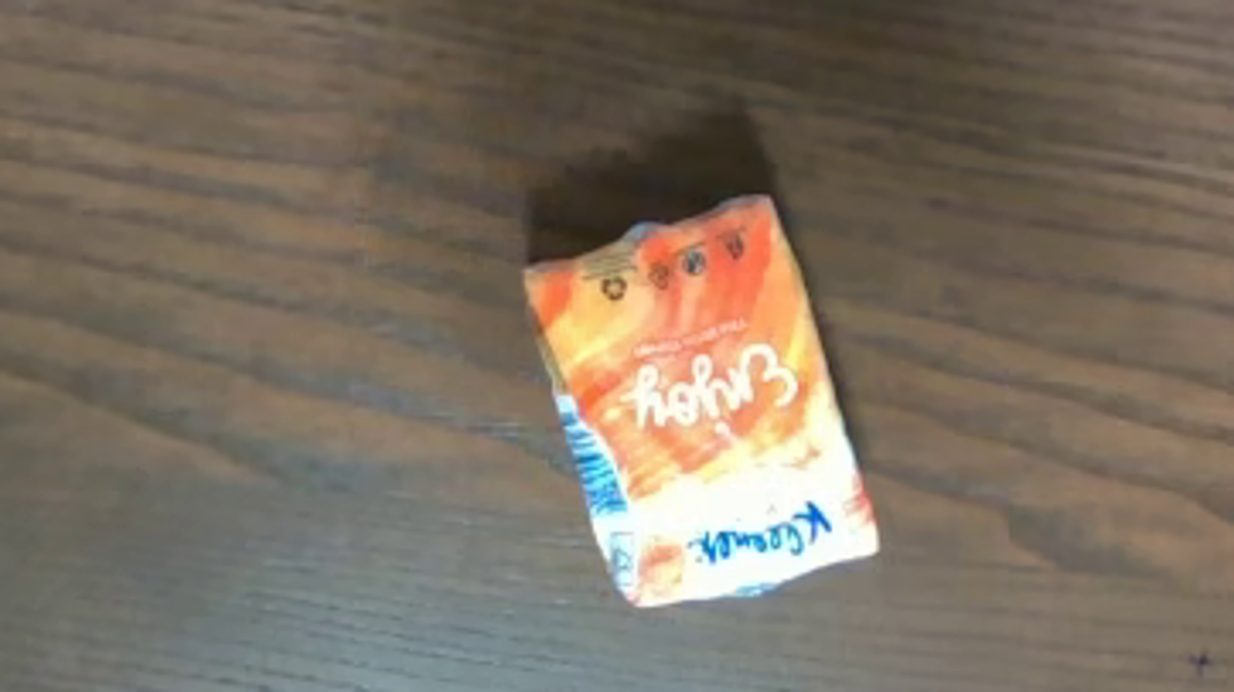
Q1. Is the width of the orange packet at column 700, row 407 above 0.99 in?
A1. yes

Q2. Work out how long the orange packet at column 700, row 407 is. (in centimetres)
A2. 7.3

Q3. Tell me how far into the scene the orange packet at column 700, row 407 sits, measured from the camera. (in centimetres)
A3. 20.9

